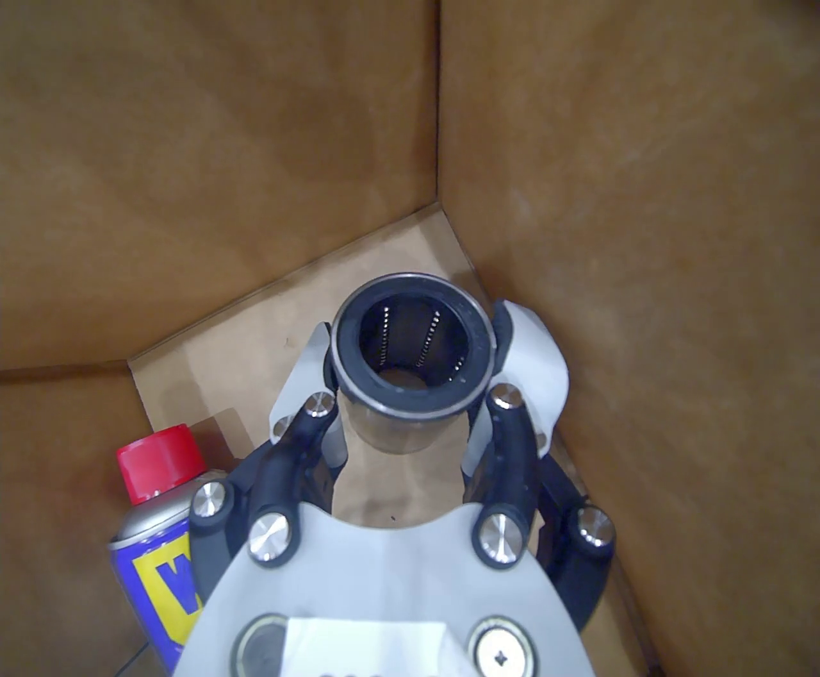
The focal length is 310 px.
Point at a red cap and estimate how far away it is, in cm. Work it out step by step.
Pixel: (161, 461)
Edge pixels: (147, 436), (171, 489)
Size in pixels = sqrt((171 - 147)^2 + (489 - 436)^2) = 58 px
Real size ≈ 2.6 cm
Distance from the camera = focal length * real size / size in pixels = 310 * 2.6 / 58 = 13.9 cm
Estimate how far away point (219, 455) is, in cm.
17.7
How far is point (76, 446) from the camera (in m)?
0.143
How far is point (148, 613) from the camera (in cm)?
11.2
